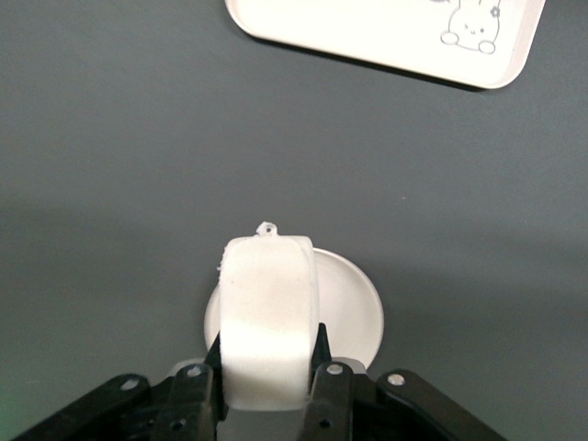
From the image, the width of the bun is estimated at 4 cm.
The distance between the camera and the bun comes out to 14 cm.
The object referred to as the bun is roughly 8 cm long.
